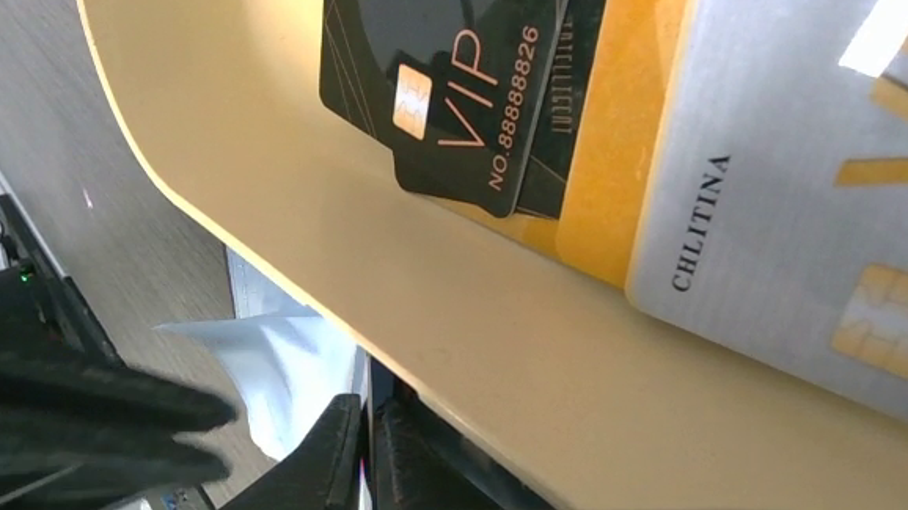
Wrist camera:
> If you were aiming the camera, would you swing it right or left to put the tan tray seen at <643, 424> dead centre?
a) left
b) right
b)
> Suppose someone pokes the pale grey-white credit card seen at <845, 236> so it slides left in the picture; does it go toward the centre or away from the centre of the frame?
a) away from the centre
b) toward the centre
b)
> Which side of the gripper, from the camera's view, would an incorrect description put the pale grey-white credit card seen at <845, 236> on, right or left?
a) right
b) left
b)
